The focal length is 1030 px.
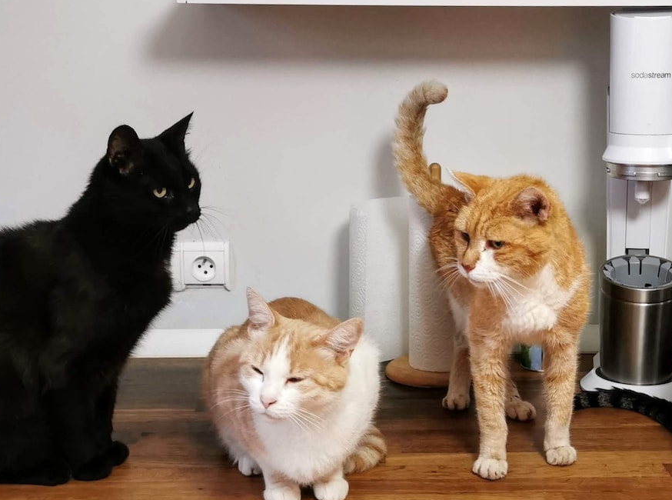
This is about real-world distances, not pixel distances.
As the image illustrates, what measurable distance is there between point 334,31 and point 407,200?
31cm

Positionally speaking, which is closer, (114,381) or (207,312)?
(114,381)

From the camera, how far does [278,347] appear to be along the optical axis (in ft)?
3.93

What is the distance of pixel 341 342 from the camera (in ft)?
3.95

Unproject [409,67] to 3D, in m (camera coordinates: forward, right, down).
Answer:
(1.70, 0.12, -0.30)

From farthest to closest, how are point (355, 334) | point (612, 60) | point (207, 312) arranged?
point (207, 312) > point (612, 60) > point (355, 334)

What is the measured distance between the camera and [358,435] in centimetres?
127

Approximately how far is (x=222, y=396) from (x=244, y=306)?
52 centimetres

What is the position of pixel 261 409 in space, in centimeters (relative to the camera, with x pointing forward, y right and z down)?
(118, -9, 18)

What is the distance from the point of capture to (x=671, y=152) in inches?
59.4

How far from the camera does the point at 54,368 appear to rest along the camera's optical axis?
4.19ft

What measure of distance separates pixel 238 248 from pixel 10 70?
0.47 metres

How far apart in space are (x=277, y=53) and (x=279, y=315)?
0.58 meters

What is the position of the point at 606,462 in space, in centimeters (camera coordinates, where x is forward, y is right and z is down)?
(133, 35, 28)

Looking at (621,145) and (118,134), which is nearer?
(118,134)

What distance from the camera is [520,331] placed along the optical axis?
1.31m

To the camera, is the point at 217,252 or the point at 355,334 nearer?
the point at 355,334

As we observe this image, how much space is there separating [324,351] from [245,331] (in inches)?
6.6

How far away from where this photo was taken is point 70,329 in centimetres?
128

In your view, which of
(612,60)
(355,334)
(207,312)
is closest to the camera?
(355,334)

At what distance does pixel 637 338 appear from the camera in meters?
1.53

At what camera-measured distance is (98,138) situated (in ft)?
5.68

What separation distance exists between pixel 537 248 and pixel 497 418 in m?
0.23
